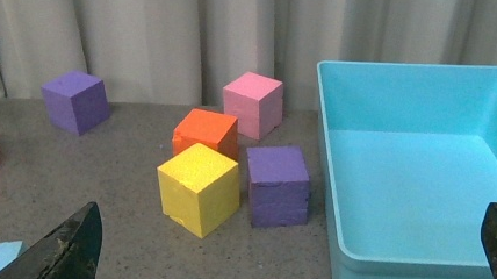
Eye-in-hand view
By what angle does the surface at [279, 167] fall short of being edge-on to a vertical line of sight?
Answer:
89 deg.
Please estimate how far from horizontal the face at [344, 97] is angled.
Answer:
85 deg.
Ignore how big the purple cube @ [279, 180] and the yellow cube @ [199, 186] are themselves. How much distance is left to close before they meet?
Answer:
11 mm.
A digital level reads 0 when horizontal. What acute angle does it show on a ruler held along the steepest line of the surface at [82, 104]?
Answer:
86 deg.
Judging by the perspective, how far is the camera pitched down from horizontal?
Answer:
34 deg.
